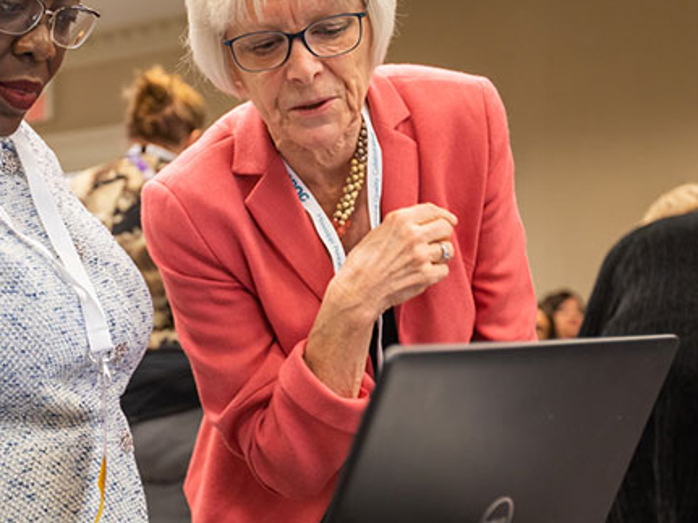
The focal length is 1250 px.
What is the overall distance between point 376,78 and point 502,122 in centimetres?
15

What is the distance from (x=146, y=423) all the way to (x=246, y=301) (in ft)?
3.67

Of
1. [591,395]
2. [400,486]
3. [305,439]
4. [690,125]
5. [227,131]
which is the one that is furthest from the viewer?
[690,125]

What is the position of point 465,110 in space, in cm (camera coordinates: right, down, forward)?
(12, -16, 136)

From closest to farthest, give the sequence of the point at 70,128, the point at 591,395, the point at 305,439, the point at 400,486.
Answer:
the point at 400,486 < the point at 591,395 < the point at 305,439 < the point at 70,128

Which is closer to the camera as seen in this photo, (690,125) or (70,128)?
(690,125)

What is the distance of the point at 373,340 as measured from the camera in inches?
51.4

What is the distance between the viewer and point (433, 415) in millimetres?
621

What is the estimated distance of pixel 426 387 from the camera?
60 cm

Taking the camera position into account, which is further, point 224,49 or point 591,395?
point 224,49

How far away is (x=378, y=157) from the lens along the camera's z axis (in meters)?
1.33

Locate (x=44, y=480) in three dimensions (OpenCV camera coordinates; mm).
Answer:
(-234, 169, 946)

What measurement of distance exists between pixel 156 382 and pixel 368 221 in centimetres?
111

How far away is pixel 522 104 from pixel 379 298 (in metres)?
5.91

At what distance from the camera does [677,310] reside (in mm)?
1952

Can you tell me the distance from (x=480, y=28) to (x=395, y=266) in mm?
6084

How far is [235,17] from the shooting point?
123 centimetres

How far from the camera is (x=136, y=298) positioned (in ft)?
3.61

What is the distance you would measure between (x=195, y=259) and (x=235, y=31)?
0.76 ft

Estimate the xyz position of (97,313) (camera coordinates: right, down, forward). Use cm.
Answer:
(-20, 4, 99)

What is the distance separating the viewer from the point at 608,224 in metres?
6.63

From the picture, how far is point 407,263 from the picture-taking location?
1.12m

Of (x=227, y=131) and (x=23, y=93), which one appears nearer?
(x=23, y=93)
